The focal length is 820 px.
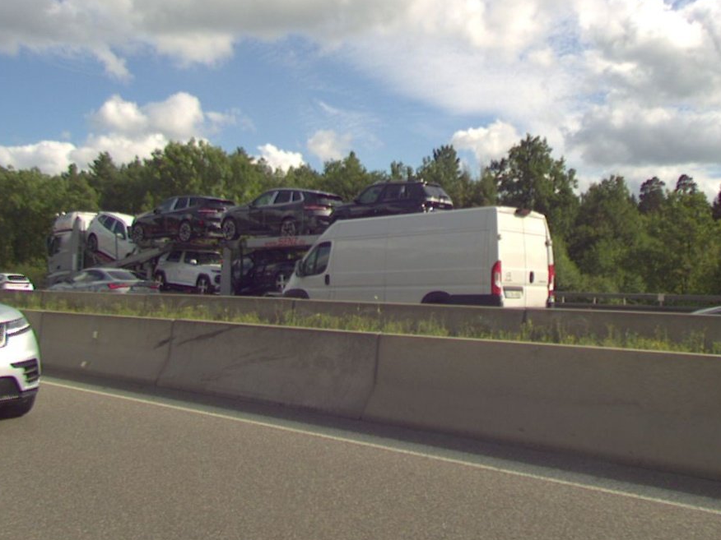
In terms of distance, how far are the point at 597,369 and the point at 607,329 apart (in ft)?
4.37

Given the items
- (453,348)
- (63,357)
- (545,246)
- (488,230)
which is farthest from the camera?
(545,246)

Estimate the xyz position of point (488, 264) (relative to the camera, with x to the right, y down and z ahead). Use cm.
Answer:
(232, -11, 1475)

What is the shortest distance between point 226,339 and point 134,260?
2116cm

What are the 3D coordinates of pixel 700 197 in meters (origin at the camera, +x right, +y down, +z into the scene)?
(17.41, -3.59, 41.28)

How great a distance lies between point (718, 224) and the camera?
4049 centimetres

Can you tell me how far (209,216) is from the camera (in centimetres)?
2760

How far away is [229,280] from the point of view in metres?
25.9

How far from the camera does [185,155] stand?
6558 centimetres

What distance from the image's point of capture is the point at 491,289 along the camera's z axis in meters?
14.6

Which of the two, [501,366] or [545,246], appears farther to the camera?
[545,246]

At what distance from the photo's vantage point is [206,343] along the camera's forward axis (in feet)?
32.2

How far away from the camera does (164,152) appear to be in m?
65.1

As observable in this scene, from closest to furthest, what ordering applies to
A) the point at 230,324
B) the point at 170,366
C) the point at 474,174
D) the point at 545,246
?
1. the point at 230,324
2. the point at 170,366
3. the point at 545,246
4. the point at 474,174

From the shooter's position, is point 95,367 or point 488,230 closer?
point 95,367

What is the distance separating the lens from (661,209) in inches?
1642

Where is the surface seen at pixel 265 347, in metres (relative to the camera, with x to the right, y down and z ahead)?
(-1.03, 0.82, 9.03)

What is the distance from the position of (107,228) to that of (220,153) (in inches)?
1373

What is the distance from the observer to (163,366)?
10239 mm

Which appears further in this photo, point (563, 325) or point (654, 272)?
point (654, 272)

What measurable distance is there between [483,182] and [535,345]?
38.0 metres

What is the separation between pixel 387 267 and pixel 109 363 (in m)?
6.69

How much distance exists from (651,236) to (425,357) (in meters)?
37.6
